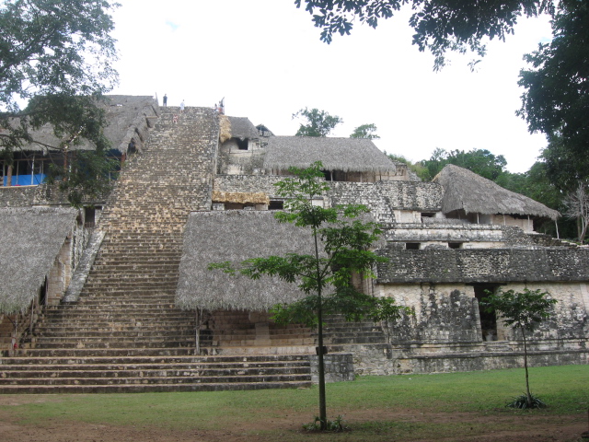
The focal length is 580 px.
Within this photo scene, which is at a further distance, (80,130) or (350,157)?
(350,157)

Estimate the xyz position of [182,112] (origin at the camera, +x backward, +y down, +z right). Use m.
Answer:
(-25.62, -4.79, -4.95)

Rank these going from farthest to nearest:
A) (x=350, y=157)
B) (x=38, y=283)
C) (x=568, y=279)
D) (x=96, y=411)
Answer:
(x=350, y=157), (x=568, y=279), (x=38, y=283), (x=96, y=411)

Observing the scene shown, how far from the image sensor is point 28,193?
803 inches

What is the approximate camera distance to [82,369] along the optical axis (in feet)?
34.0

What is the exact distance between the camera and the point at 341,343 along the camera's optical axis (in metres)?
12.5

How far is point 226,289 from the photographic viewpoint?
12086 mm

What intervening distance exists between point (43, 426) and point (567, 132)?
7307 millimetres

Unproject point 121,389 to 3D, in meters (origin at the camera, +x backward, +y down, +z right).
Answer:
(-9.80, 2.85, -2.94)

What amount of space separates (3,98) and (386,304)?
6.23 metres

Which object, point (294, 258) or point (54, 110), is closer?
point (294, 258)

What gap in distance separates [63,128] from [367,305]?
6082 millimetres

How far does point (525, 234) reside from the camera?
65.0ft

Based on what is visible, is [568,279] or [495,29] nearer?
[495,29]

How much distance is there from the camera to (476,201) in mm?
21156

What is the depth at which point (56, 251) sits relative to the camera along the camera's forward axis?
12914 mm

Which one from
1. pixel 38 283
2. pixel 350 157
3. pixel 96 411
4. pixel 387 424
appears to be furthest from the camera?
pixel 350 157

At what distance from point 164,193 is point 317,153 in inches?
324

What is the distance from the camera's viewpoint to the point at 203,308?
1177cm

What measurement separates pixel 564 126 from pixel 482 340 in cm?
783

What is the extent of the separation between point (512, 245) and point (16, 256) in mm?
14378

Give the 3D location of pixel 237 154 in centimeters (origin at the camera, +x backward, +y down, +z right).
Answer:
(-2716, -313, -266)

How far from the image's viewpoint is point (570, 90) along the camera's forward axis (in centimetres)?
722
